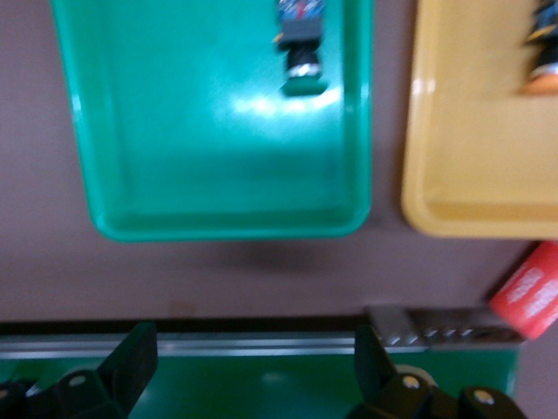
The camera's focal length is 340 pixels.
Where would the yellow tray at (x=481, y=176) land, bottom or top, once the image is given a quarter-turn clockwise? -> bottom
Would turning the camera to the right make the yellow tray at (x=481, y=176) drift toward the edge of the frame? -> no
